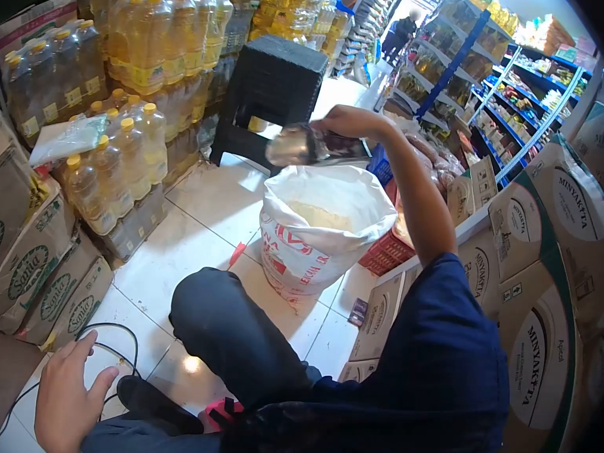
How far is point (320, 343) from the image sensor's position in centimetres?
80.2

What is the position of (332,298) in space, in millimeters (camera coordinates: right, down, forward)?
(125, 282, 918)

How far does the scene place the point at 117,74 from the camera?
15.42 inches

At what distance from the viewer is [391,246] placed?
36.30 inches

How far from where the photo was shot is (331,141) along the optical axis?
1.332 ft

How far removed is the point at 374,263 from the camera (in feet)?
3.340

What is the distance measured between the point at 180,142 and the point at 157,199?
0.829 feet

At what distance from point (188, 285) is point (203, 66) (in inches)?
23.96

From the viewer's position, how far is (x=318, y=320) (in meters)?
0.851

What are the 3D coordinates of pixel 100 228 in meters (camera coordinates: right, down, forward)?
(-0.488, 0.004, 0.439)

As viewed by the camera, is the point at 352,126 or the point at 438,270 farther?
the point at 352,126

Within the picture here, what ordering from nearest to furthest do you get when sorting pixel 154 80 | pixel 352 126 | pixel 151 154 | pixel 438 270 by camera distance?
pixel 438 270, pixel 352 126, pixel 154 80, pixel 151 154

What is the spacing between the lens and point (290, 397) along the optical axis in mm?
348

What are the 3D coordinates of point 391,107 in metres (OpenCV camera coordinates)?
(0.693, -0.873, 1.559)

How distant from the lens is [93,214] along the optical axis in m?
0.395

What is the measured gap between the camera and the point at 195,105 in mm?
704

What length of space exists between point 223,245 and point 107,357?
59.7 cm

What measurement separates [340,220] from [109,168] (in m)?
0.736

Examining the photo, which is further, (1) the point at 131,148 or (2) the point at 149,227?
(2) the point at 149,227

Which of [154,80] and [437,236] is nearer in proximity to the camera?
[437,236]

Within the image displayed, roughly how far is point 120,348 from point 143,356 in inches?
3.36

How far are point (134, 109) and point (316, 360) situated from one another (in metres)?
0.933

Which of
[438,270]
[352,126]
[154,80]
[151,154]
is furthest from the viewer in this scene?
[151,154]
